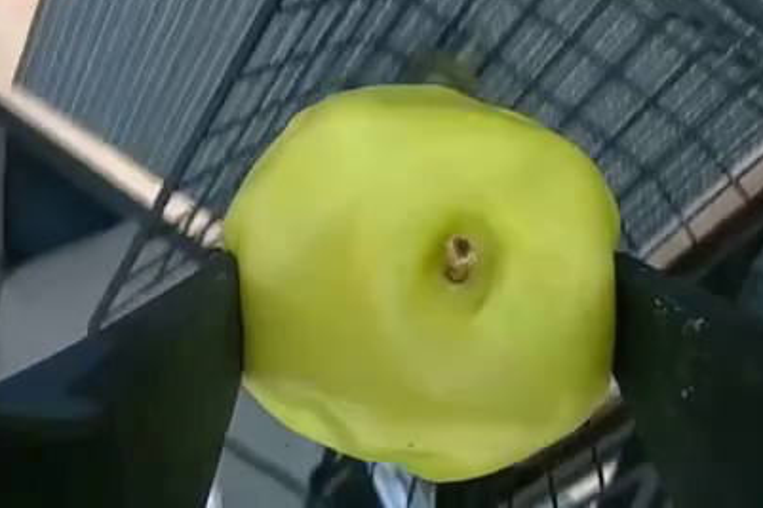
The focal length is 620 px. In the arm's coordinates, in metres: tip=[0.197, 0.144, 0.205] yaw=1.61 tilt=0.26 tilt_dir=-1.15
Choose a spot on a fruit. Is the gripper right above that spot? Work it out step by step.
Fruit: at (423, 280)
Spot straight below the gripper: (430, 274)
Error right in the picture ≈ 0.000 m
Error up in the picture ≈ 0.007 m
Picture right, in the arm's axes = (cos(yaw), sin(yaw)) = (cos(1.61), sin(1.61)) = (-0.039, 0.999)
Picture up, in the arm's axes = (-sin(yaw), cos(yaw)) = (-0.999, -0.039)
Move = error right * picture right + error up * picture up = 0.000 * (-0.039, 0.999) + 0.007 * (-0.999, -0.039) = (-0.007, 0.000) m
Goal = tip + move = (0.197, 0.144) + (-0.007, 0.000) = (0.190, 0.144) m
Length of the move = sqrt((-0.007)^2 + 0.000^2) = 0.007 m
Lined up (within 0.02 m)? 0.007 < 0.02, so yes
